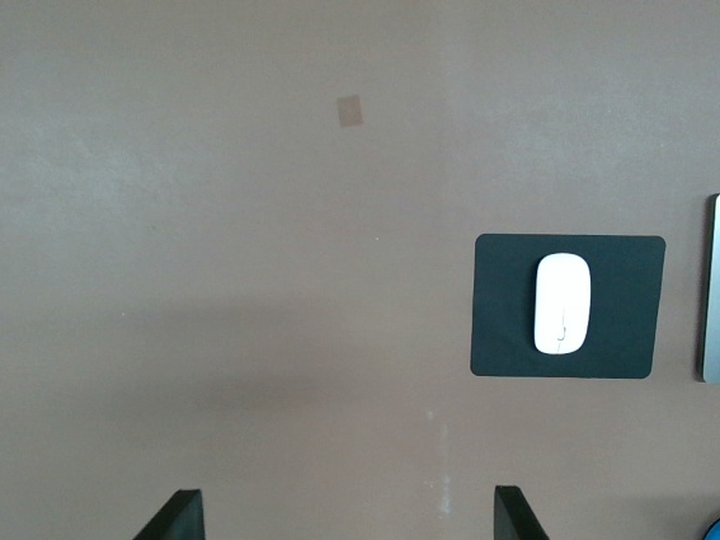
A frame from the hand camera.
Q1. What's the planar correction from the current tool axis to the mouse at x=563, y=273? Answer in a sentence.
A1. Move 20.4 cm to the right and 6.9 cm up.

